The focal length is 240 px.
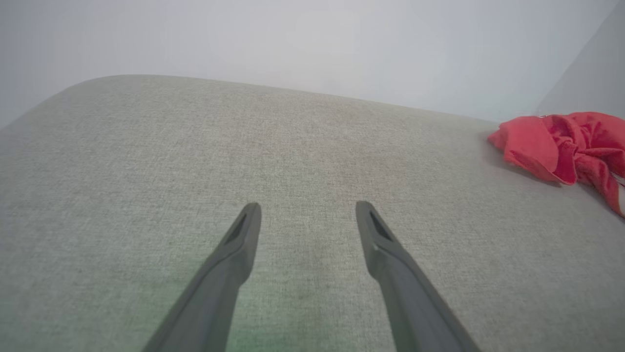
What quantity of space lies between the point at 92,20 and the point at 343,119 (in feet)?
1.647

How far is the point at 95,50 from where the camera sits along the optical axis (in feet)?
1.457

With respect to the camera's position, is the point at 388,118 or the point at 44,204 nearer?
the point at 44,204

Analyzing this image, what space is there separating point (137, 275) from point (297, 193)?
0.366 ft

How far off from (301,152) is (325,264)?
108 mm

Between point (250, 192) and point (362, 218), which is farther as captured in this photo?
point (250, 192)

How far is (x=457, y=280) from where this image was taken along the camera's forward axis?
0.153 m

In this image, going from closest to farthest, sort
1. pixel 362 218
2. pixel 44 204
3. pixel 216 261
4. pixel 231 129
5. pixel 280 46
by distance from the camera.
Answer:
pixel 216 261 → pixel 362 218 → pixel 44 204 → pixel 231 129 → pixel 280 46

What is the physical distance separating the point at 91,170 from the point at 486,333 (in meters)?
0.295

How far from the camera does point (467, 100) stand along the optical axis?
2.050 feet

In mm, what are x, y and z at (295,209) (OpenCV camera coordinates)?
(-12, 30, 177)

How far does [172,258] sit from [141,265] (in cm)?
1.7

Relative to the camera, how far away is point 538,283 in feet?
0.517

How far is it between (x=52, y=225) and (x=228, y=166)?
118 millimetres

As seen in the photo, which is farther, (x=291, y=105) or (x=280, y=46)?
(x=280, y=46)

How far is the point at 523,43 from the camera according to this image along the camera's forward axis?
0.544 meters

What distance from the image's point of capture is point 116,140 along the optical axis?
21.1cm

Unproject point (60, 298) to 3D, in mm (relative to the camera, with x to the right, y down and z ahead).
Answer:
(-133, 69, 119)

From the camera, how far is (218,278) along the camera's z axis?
65mm

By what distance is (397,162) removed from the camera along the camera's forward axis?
23.0 centimetres

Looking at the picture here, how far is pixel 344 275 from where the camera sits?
0.484ft

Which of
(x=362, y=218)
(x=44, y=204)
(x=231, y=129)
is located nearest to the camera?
(x=362, y=218)

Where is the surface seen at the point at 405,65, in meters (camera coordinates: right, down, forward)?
(0.217, -0.237, 0.545)
